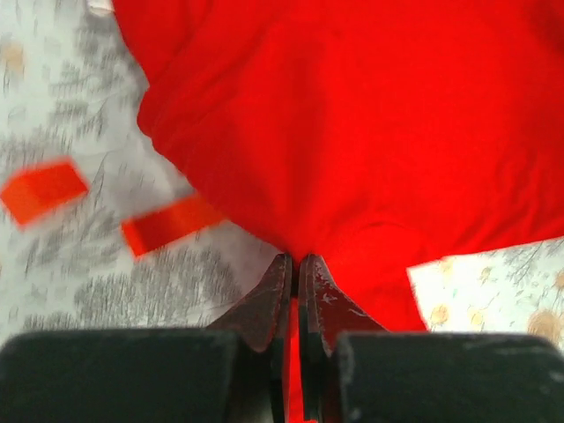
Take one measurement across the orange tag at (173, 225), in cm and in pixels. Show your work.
Physical span ≈ 2.2 cm
Edges: (165, 207), (179, 238)
Span in pixels = √((179 - 165)² + (238 - 207)²) = 34 px
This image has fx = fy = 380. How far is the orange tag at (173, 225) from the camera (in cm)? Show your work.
Distance = focal length · physical span / span in pixels = 380 · 2.2 / 34 = 24.6 cm
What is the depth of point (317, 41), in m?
0.269
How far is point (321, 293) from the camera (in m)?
0.098
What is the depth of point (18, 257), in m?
0.237
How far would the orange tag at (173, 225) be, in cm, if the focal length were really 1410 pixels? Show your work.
Distance = focal length · physical span / span in pixels = 1410 · 2.2 / 34 = 91.2 cm
